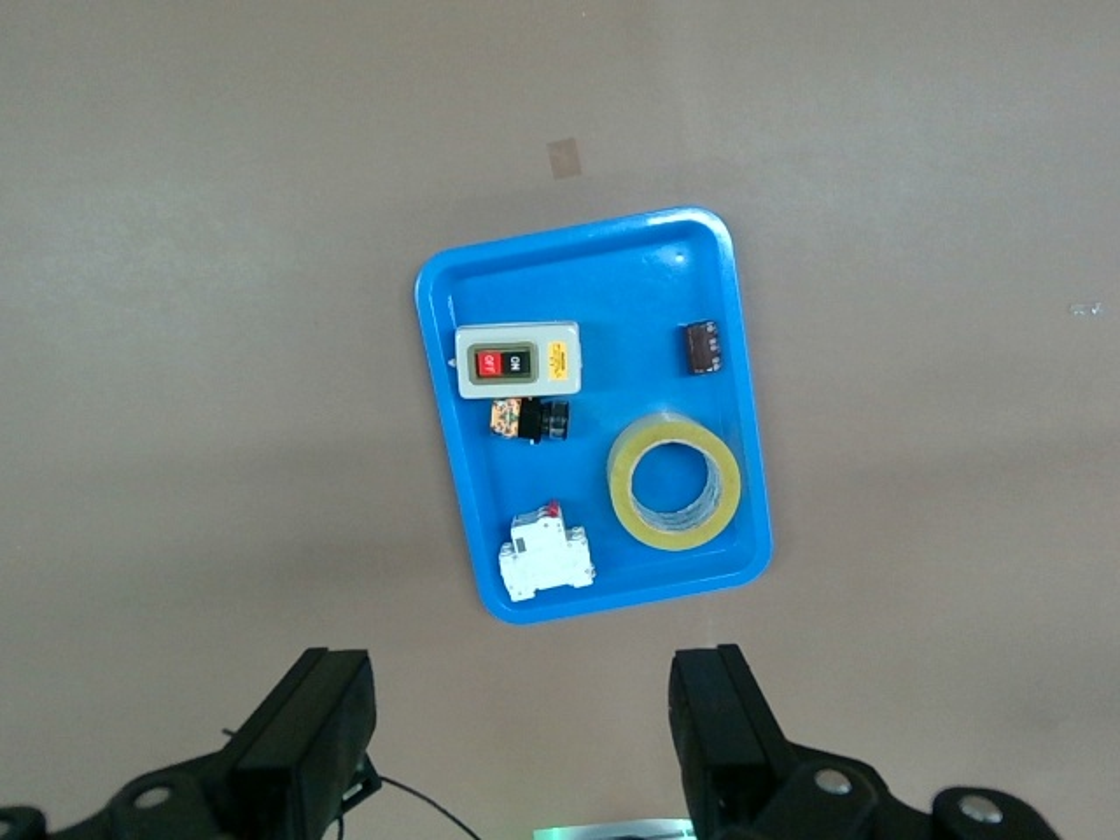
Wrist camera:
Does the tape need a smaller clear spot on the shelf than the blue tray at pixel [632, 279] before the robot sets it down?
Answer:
yes
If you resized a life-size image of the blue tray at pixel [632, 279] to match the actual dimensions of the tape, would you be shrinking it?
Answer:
yes
